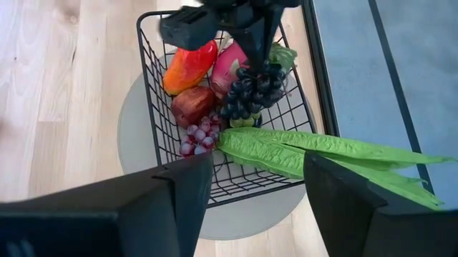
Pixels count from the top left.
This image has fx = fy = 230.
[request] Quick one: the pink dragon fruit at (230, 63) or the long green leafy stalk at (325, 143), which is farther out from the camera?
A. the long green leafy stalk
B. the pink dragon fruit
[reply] B
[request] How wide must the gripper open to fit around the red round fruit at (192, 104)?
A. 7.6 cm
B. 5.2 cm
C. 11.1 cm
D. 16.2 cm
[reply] B
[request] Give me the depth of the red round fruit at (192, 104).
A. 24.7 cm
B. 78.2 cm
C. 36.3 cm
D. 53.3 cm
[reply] C
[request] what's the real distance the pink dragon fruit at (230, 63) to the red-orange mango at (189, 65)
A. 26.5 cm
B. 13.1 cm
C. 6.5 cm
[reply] C
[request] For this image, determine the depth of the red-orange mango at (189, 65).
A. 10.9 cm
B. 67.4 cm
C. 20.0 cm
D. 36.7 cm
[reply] D
